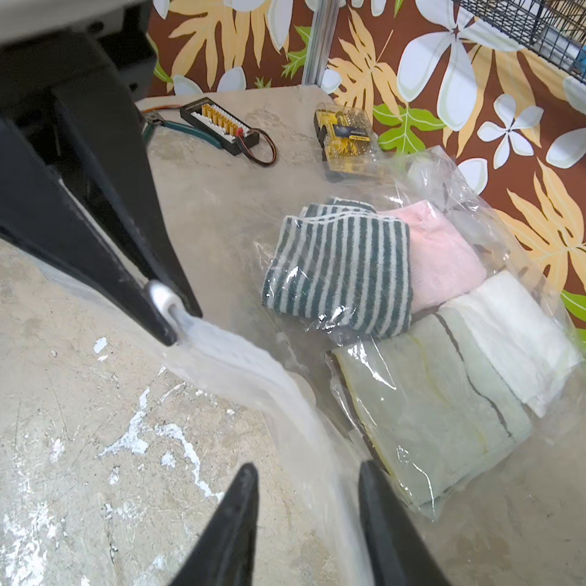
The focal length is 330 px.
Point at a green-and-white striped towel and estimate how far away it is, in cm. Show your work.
Position in the image: (339, 267)
Endpoints: (275, 252), (410, 278)
Size in the image = sqrt((410 - 275)^2 + (278 - 252)^2) = 137 px
Real size: about 17.9 cm
Depth = focal length * real size / size in the image = 330 * 17.9 / 137 = 43.1 cm
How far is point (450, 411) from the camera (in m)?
0.399
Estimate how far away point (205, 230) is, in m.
0.479
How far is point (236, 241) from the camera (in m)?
0.478
